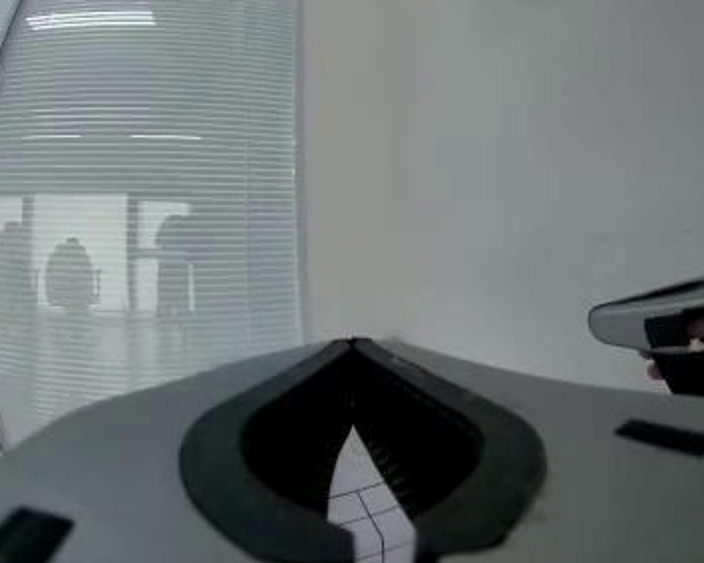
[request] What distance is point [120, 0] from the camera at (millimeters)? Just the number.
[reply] 527
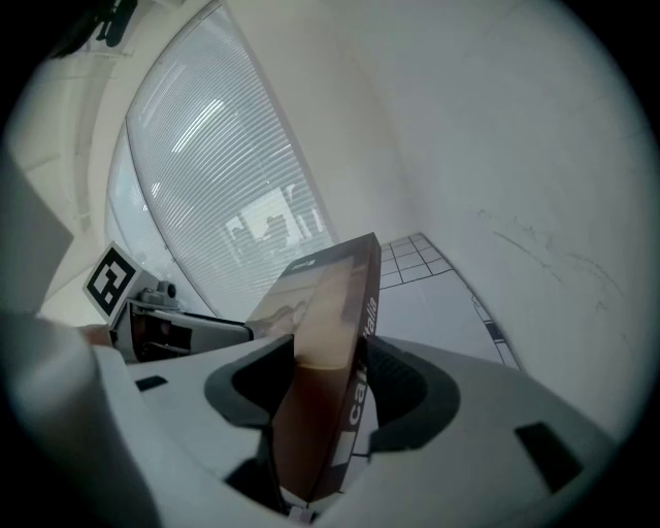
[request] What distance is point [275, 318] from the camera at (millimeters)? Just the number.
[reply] 132
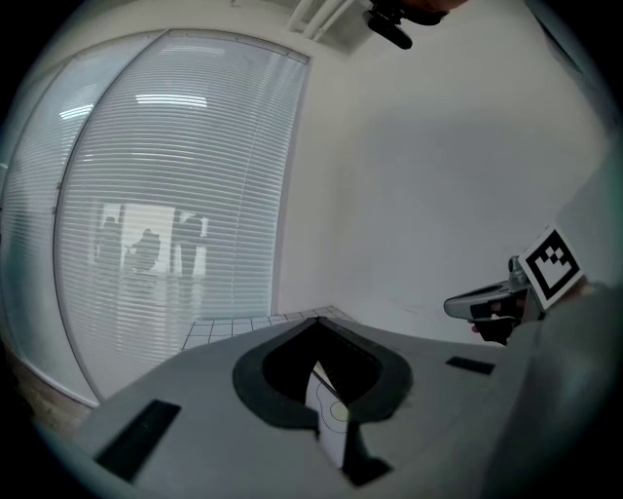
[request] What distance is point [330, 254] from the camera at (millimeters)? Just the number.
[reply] 673
